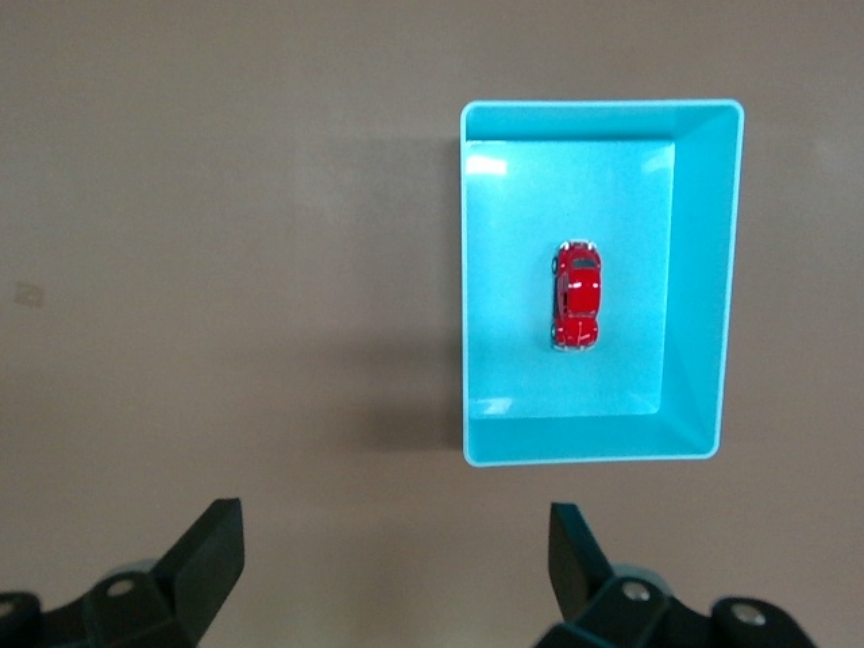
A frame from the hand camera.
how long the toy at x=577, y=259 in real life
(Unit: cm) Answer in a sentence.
Measured end to end, the toy at x=577, y=259 is approximately 11.1 centimeters.
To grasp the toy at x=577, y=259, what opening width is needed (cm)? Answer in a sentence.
From the image, the width of the toy at x=577, y=259 is estimated at 4.4 centimeters.
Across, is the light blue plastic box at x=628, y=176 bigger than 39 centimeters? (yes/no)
No.
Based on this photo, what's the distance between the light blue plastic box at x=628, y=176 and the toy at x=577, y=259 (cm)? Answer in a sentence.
The segment joining the light blue plastic box at x=628, y=176 and the toy at x=577, y=259 has a length of 11.1 centimeters.
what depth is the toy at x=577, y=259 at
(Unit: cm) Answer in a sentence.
The distance between the lens and the toy at x=577, y=259 is 52.4 centimeters.
